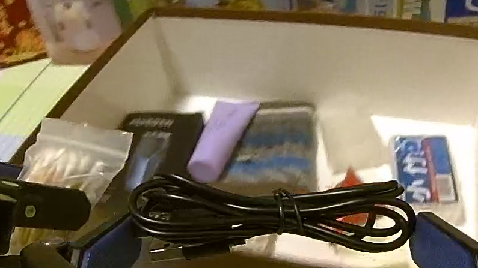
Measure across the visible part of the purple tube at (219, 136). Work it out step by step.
True size ~ 3.5 cm
Endpoints: (203, 128), (236, 146)
Apparent size = sqrt((236 - 203)**2 + (146 - 128)**2) = 38 px
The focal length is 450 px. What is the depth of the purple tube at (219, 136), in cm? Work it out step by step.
Depth = focal length * true size / apparent size = 450 * 3.5 / 38 = 41.4 cm
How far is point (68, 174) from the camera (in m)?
0.18
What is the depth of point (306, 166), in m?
0.39
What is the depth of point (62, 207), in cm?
16.0
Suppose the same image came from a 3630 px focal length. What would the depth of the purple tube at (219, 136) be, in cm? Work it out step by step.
Depth = focal length * true size / apparent size = 3630 * 3.5 / 38 = 334.3 cm
